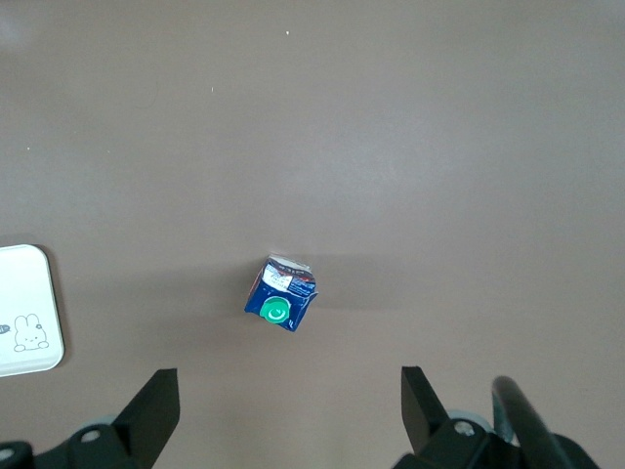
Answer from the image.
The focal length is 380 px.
point (515, 72) to the milk @ (279, 302) straight line = 55.3 cm
the milk @ (279, 302) z distance from camera = 44.9 cm
depth to point (467, 49) = 63.1 cm
dist point (548, 68) to point (418, 341) = 51.7 cm
depth reading for point (80, 355) = 66.0 cm
point (548, 68) z-depth = 63.5 cm
